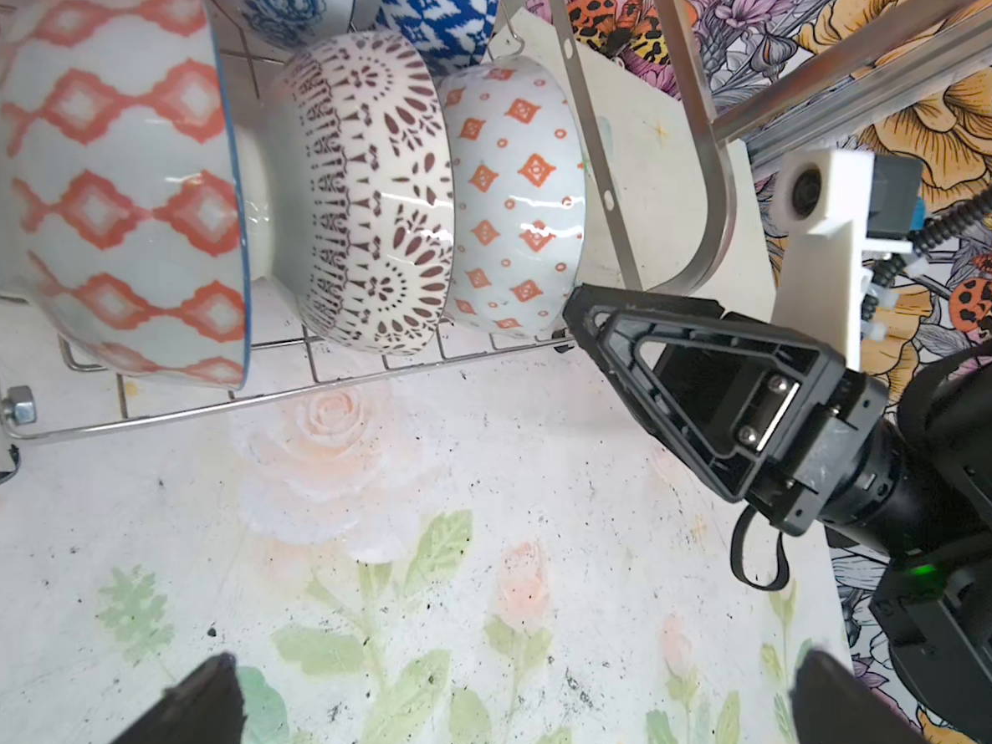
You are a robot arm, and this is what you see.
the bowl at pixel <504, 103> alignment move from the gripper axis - Left by 0.3 centimetres and up by 7.6 centimetres.
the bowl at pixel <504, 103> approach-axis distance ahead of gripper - 17.2 centimetres.
